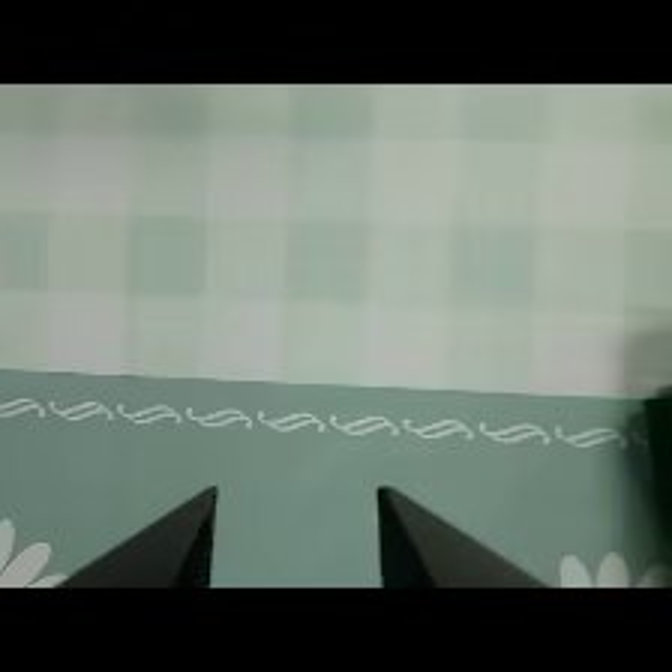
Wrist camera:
- Measured from the camera, is the spot at pixel <397, 547> farther than the spot at pixel <322, 418>?
1) No 2) Yes
- 1
- How far does the camera sit from the spot at pixel <607, 232>?
1) 0.146m 2) 0.220m 3) 0.330m
- 3
- Report the depth value at the spot at pixel <82, 277>.
1) 0.352m 2) 0.136m 3) 0.219m 4) 0.566m
- 1
- What's the length of the vector from the spot at pixel <577, 229> to the spot at pixel <607, 232>?
1) 0.028m 2) 0.014m 3) 0.058m
- 2
- What's the camera's distance to the spot at pixel <298, 139>?
1) 0.214m 2) 0.134m 3) 0.342m 4) 0.084m
- 3
- At what distance from the camera does the spot at pixel <577, 229> appear?
1) 0.606m 2) 0.331m
- 2
